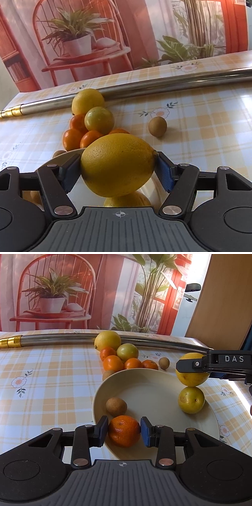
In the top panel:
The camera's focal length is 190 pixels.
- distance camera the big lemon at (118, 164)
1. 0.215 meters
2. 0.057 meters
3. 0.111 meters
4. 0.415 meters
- 3.
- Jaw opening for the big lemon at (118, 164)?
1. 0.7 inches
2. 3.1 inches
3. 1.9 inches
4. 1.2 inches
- 3.
